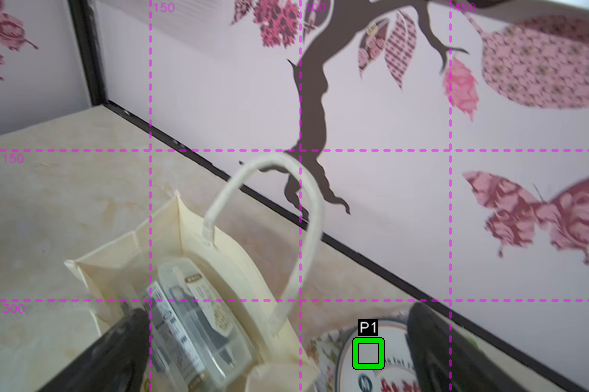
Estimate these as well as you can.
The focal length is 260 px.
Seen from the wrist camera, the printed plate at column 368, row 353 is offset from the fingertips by 118 millimeters to the right.
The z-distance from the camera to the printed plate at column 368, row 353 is 353 millimeters.
